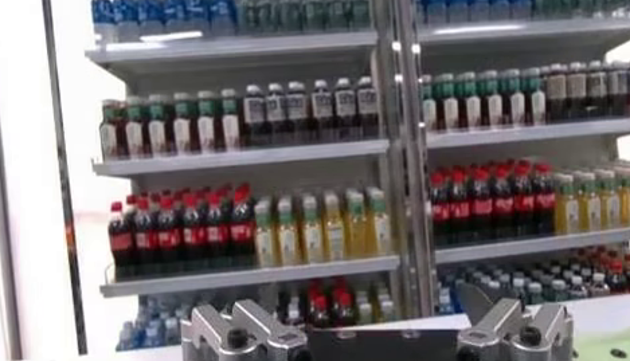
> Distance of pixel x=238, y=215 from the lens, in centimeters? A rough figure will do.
around 134 cm
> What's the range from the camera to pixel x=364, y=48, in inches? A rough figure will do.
around 56 in
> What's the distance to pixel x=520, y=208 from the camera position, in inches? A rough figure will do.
around 54 in
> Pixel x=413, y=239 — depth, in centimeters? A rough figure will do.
around 126 cm
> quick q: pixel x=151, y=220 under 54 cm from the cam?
no
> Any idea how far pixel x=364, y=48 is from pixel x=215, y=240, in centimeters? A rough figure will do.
around 76 cm
